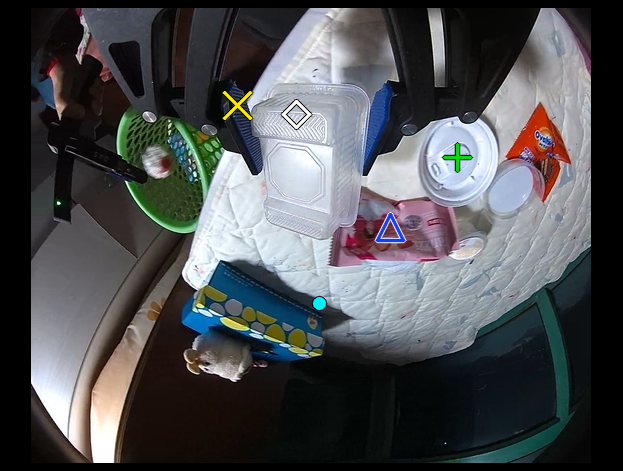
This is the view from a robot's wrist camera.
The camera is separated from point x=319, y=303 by 36.6 centimetres.
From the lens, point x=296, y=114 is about 8.3 centimetres away.
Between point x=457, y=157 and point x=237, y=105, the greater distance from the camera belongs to point x=457, y=157.
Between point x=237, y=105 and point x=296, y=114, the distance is 2.5 centimetres.
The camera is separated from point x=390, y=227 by 20.4 centimetres.
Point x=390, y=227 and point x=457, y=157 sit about 10.3 centimetres from each other.
